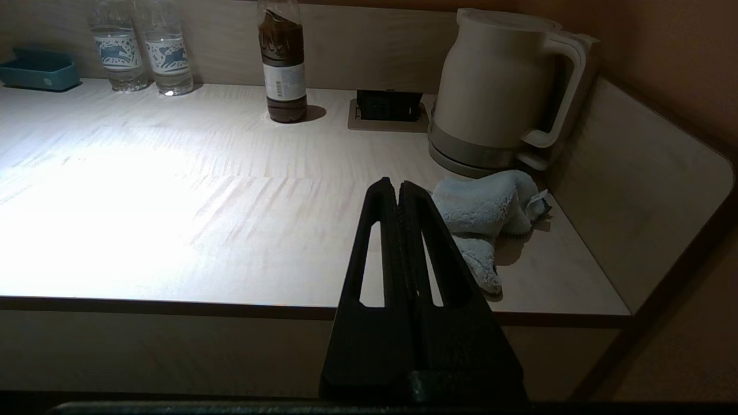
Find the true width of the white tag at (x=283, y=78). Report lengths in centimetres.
6.0
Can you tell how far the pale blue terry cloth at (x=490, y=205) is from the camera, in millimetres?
350
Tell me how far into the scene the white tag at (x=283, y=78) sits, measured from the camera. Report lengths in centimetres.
56.0
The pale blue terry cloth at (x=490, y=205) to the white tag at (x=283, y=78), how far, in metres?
0.375
